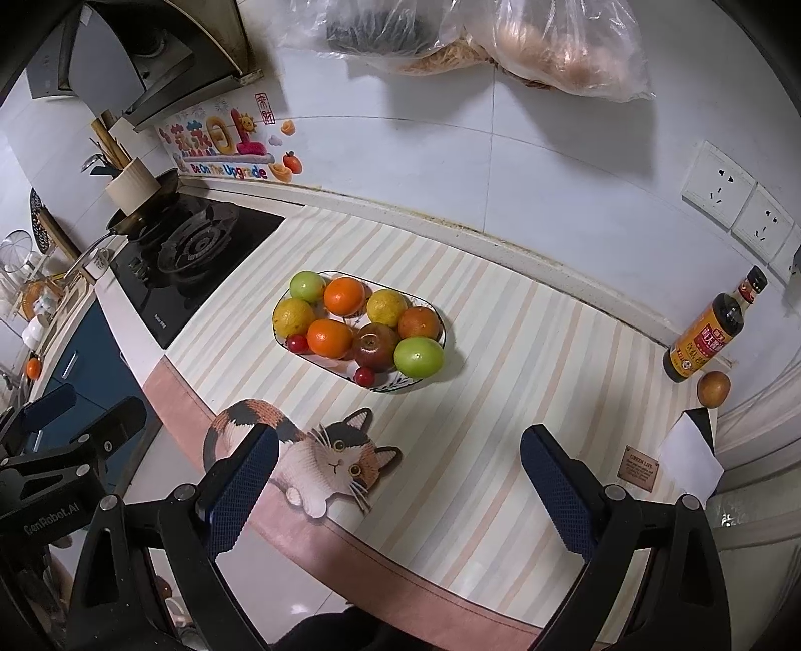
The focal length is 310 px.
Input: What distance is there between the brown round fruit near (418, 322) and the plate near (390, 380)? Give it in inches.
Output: Just about 3.4 inches.
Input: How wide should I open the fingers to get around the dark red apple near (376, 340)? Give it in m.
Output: Probably around 0.052 metres.
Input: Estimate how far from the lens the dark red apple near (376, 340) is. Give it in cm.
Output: Approximately 38.6 centimetres.
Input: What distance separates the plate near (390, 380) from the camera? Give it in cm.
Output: It's about 41.2 centimetres away.
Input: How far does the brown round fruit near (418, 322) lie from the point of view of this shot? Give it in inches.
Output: Approximately 15.6 inches.
